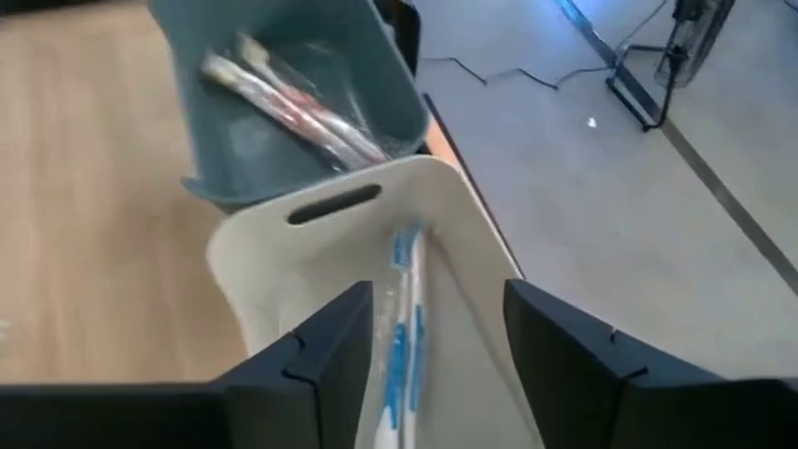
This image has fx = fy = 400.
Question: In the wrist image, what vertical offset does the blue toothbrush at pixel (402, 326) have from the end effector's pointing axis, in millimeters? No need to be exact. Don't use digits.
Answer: down by ninety-five millimetres

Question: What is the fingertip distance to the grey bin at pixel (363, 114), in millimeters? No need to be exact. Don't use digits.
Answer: two hundred forty-three millimetres

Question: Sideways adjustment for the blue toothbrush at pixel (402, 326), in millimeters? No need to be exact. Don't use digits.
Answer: left by fourteen millimetres

